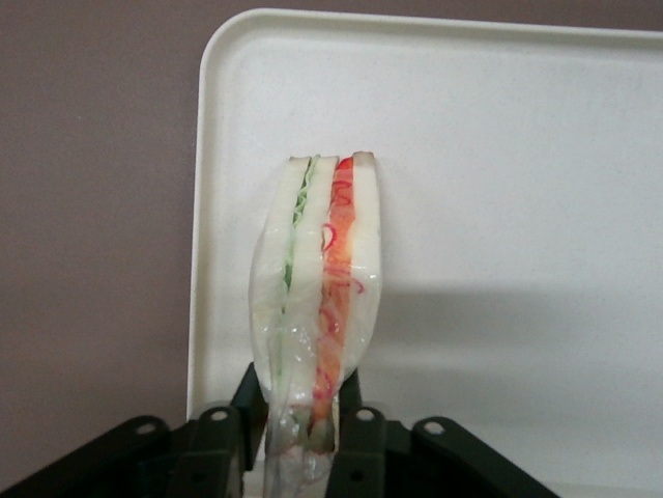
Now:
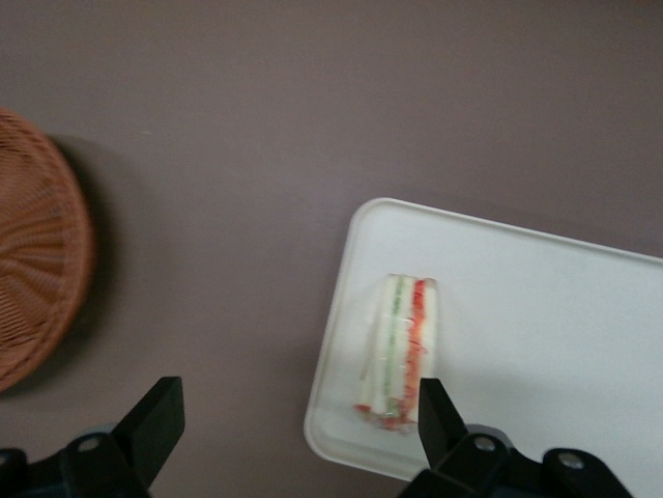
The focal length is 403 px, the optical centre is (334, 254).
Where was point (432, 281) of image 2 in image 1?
[366, 156]
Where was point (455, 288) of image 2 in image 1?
[411, 163]
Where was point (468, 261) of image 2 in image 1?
[429, 109]
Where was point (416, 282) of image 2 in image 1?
[337, 164]
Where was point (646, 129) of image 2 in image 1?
out of view
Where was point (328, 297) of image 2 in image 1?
[190, 218]
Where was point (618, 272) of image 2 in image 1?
out of view
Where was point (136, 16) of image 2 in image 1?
out of view
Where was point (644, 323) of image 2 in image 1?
out of view
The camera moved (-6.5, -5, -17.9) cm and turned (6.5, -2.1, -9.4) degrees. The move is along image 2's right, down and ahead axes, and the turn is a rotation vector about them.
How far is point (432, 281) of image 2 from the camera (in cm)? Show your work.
In image 1: (366, 156)
Lens distortion: small
Without the rotation = (366, 156) rotated by (-6.5, 2.1, 9.4) degrees = (392, 210)
Shift in y = 210 - 281 = -71 px
Pixels from centre = 210 - 254 = -44 px
Depth = (focal length * move down - pixels from centre * move ahead) / shift = (403 * (-5) - (-44) * (-17.9)) / (-71) = (-2015 - 787.6) / (-71) = -2802.6 / (-71) = 39.5 cm
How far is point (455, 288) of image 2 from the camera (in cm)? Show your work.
In image 1: (411, 163)
Lens distortion: small
Without the rotation = (411, 163) rotated by (-6.5, 2.1, 9.4) degrees = (435, 224)
Shift in y = 224 - 288 = -64 px
Pixels from centre = 224 - 254 = -30 px
Depth = (focal length * move down - pixels from centre * move ahead) / shift = (403 * (-5) - (-30) * (-17.9)) / (-64) = (-2015 - 537) / (-64) = -2552 / (-64) = 39.9 cm
